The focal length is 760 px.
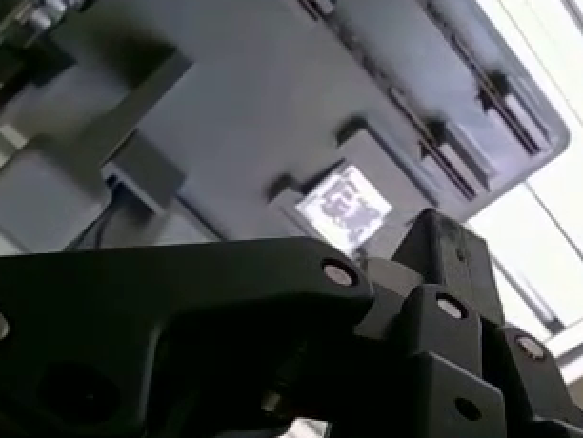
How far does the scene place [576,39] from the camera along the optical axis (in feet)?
1.10

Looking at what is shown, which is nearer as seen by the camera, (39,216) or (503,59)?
(39,216)

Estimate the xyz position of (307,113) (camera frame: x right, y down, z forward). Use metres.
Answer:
(0.009, -0.049, 0.363)

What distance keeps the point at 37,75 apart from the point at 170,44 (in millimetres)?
58

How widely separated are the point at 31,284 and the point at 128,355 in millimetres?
14

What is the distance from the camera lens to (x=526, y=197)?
37.3 cm

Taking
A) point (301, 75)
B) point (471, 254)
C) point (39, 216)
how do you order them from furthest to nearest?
1. point (301, 75)
2. point (39, 216)
3. point (471, 254)

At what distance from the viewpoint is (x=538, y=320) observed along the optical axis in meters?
0.41

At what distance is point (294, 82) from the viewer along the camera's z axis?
357mm

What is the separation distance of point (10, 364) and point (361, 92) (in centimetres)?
29.5

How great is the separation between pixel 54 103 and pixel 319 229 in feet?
0.45

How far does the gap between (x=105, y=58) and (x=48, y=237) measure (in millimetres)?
139

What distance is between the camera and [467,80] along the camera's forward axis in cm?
34.3

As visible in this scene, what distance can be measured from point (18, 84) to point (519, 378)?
0.28 metres

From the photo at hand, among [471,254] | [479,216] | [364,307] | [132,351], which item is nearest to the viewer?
[132,351]

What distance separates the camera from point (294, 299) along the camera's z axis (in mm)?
102

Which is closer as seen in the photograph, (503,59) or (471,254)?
(471,254)

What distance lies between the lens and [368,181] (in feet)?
1.21

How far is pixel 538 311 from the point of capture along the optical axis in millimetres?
405

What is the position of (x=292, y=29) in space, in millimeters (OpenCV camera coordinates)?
(2, -83, 345)

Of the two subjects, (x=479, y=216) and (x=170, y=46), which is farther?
(x=479, y=216)

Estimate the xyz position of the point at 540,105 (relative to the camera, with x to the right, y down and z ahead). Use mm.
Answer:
(115, -53, 342)

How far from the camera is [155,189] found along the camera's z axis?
360 millimetres
